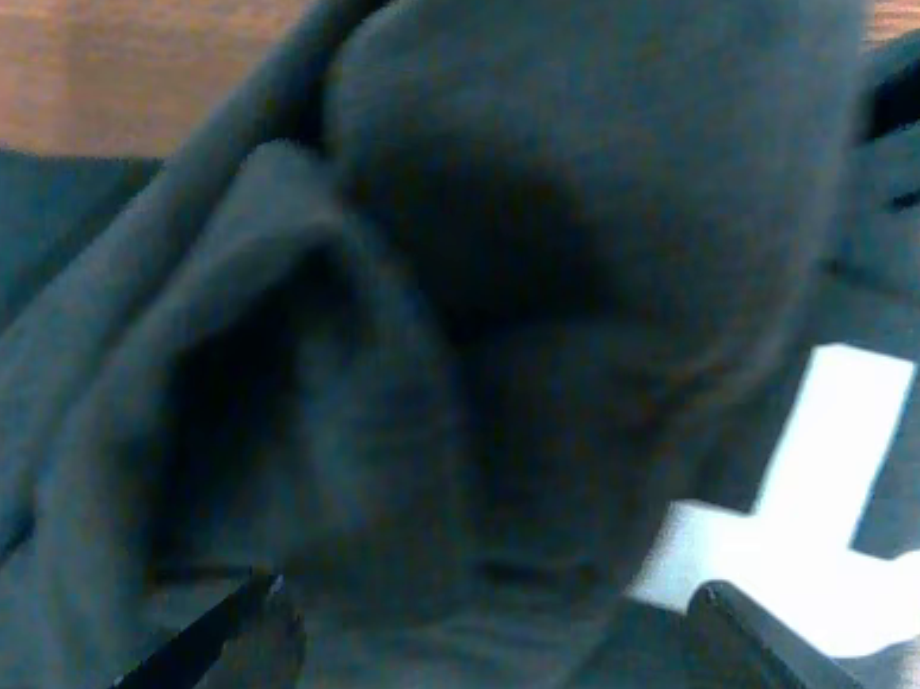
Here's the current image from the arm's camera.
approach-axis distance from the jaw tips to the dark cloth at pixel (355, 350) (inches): 1.3
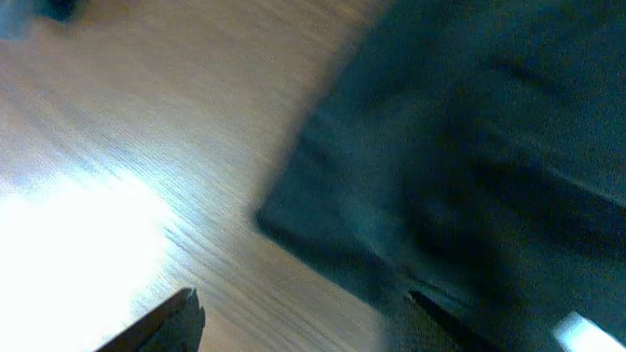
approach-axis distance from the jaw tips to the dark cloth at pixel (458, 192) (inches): 3.3
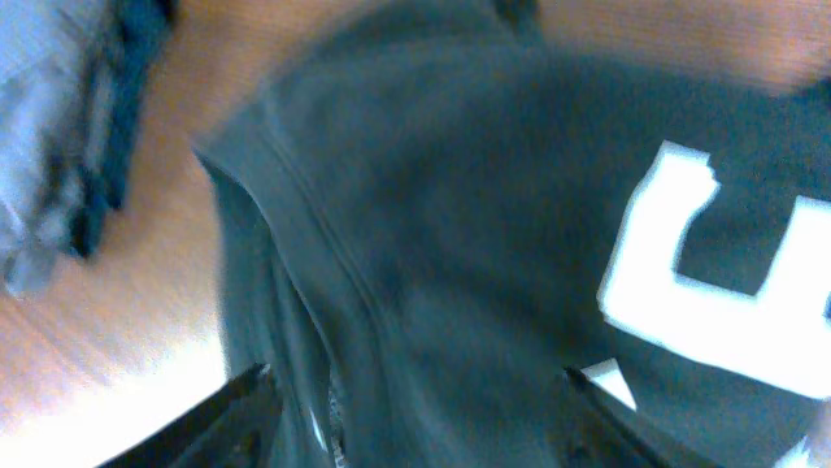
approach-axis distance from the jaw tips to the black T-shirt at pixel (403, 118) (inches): 2.7
